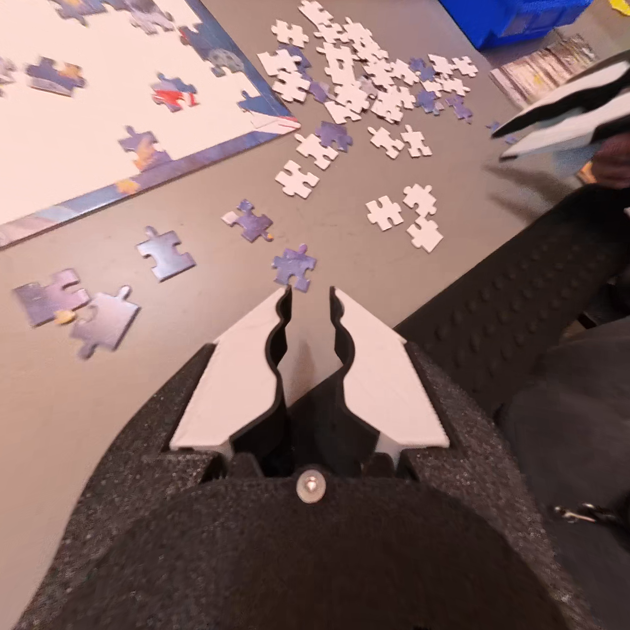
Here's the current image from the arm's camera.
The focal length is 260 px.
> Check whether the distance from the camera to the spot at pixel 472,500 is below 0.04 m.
nope
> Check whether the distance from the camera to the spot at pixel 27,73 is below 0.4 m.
yep
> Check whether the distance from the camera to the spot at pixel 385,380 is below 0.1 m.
yep
